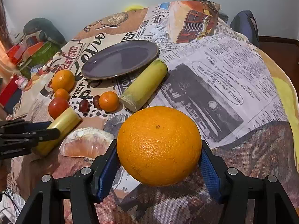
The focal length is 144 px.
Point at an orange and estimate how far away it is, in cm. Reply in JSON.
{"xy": [159, 145], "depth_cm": 8.1}
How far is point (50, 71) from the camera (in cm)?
38.4
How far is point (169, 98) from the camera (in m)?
0.226
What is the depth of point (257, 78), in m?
0.210
